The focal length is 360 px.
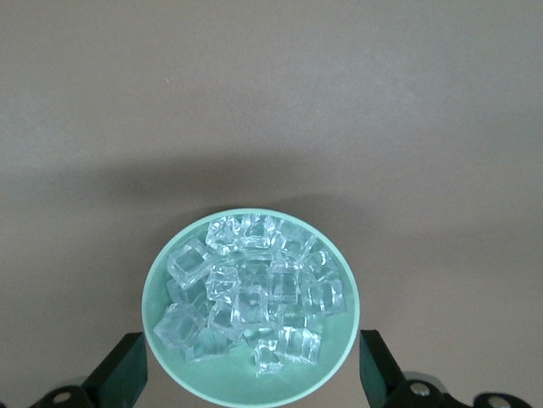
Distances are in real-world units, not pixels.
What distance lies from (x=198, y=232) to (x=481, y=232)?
0.686 feet

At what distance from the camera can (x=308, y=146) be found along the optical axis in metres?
0.257

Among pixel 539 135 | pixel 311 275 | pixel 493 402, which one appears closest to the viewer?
pixel 493 402

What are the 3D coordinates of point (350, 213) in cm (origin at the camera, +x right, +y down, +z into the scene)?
(5.9, 0.7, 26.6)

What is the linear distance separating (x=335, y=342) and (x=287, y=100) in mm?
166

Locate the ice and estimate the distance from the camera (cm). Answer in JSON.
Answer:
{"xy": [252, 294], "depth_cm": 24.0}

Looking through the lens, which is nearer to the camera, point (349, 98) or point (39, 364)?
point (349, 98)

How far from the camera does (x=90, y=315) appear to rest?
10.99 inches

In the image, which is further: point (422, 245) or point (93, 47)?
point (422, 245)

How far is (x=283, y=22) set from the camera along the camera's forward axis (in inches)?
9.50

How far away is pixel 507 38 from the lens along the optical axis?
0.799ft

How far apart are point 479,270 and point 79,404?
27.6cm

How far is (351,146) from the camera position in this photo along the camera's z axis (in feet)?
0.842

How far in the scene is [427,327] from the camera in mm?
284

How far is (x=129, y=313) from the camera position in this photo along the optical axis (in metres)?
0.280

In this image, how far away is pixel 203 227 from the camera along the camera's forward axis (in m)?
0.220

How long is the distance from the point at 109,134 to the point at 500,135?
278 mm

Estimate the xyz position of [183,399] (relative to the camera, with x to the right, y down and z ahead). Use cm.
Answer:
(-7.2, 16.0, 29.4)

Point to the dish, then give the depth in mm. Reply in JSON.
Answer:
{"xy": [247, 389], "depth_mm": 245}
